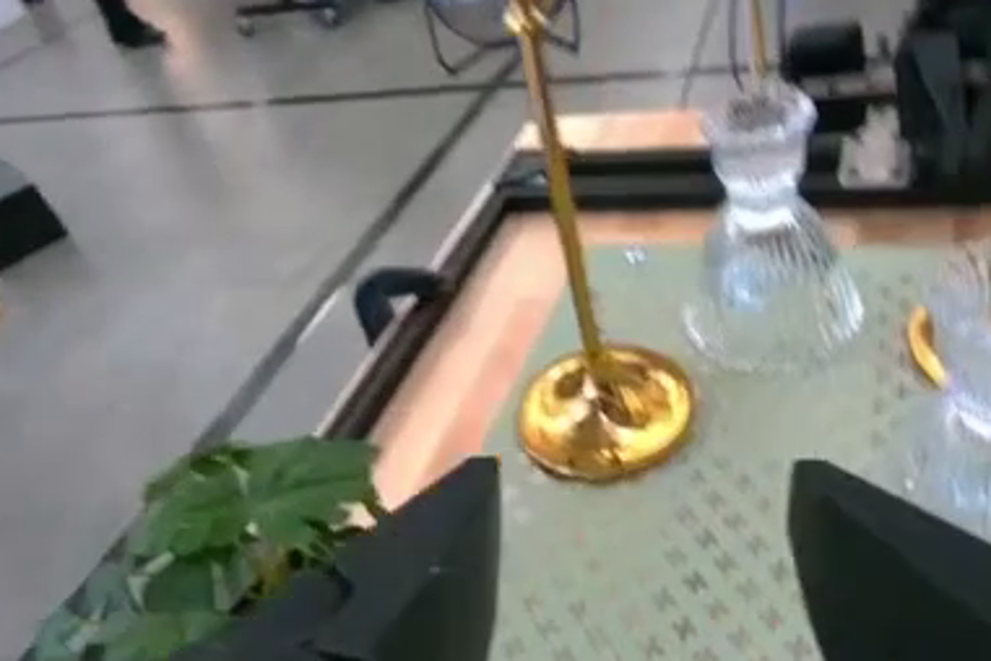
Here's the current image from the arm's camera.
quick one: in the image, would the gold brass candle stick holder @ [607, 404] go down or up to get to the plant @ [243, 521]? Down
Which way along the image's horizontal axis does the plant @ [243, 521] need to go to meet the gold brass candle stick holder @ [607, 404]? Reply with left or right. Right
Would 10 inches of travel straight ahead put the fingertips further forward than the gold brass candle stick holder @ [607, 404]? Yep
